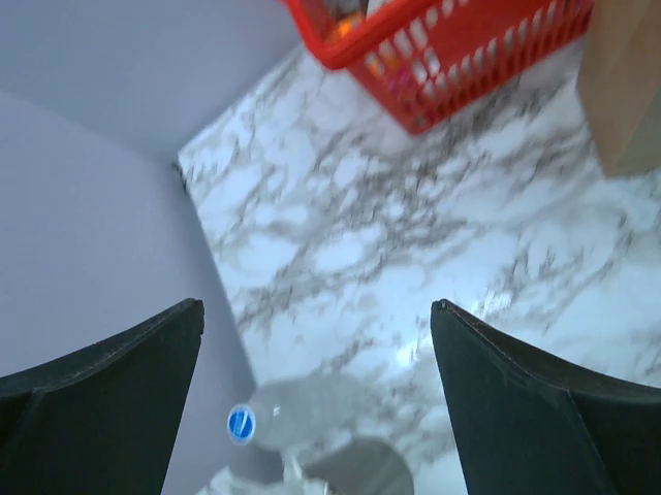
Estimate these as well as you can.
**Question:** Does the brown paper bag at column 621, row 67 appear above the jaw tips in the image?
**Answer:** Yes.

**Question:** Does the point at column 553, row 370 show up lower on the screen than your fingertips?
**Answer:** Yes.

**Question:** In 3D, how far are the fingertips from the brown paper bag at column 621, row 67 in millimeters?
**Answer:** 335 mm.

